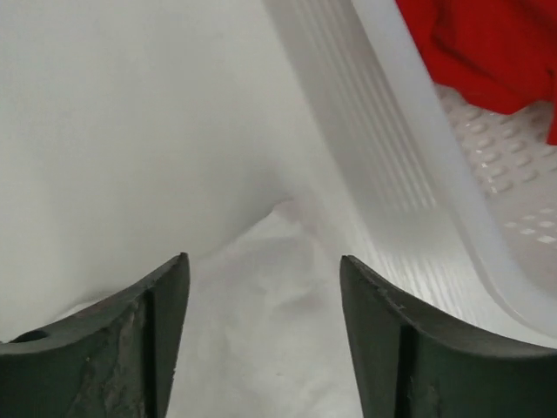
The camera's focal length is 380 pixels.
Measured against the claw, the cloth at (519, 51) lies right.
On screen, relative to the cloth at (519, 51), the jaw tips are lower.
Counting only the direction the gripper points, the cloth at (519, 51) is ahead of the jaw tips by 109 mm.
